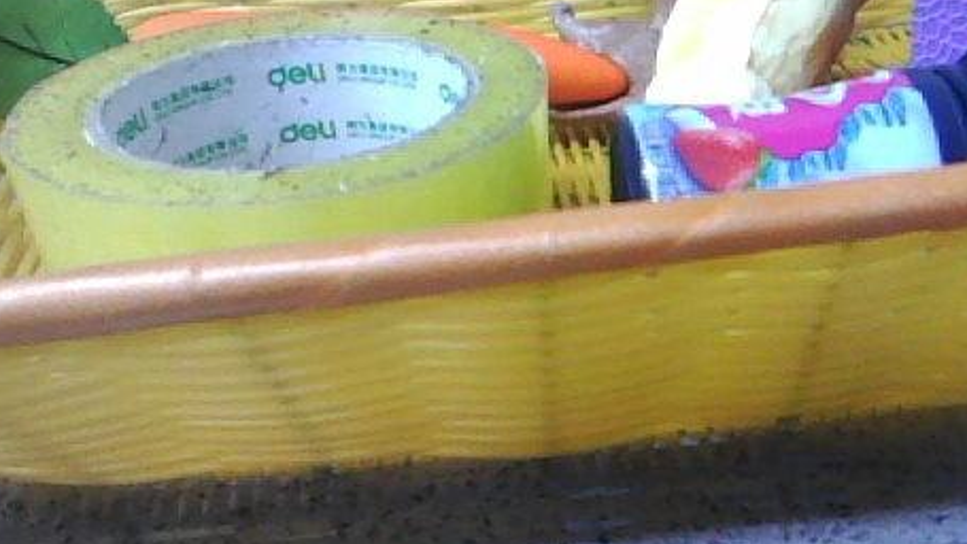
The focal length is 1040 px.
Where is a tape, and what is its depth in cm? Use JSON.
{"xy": [283, 128], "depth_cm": 26.7}
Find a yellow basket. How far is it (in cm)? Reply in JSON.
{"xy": [581, 326], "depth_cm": 16.0}
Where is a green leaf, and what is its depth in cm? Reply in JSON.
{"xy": [9, 28], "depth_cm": 29.1}
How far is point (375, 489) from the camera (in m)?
0.207
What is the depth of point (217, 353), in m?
0.156
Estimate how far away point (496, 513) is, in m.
0.201
